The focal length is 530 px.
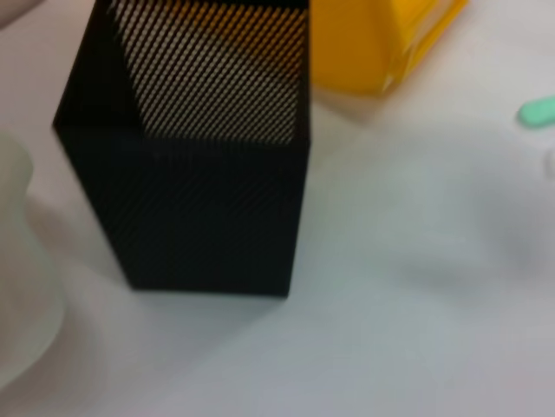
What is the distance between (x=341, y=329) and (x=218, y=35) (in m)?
0.131

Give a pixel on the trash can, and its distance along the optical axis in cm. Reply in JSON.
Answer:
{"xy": [212, 208], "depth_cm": 17.5}

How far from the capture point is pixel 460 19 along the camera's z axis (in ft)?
1.145

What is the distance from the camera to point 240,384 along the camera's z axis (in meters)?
0.216

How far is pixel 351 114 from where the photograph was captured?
0.983 ft

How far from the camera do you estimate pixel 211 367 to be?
219 millimetres

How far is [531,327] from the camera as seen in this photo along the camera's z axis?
235 millimetres

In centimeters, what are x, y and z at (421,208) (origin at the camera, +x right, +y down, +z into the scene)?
(7.6, -0.2, 26.7)

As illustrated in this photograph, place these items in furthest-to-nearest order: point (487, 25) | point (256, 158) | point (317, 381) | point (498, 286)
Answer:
point (487, 25) > point (498, 286) > point (317, 381) > point (256, 158)

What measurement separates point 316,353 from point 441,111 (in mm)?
162

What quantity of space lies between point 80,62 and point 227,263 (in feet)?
0.297

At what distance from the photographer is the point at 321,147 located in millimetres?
286

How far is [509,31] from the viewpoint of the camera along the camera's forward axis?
13.57 inches

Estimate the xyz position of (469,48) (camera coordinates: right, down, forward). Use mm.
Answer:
(124, -102, 334)

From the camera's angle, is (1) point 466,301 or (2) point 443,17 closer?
(1) point 466,301

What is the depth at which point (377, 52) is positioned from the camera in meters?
0.262

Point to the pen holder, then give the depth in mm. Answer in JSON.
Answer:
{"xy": [209, 174], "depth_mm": 159}

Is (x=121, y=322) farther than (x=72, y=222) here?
No

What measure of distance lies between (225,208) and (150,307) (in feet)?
0.266
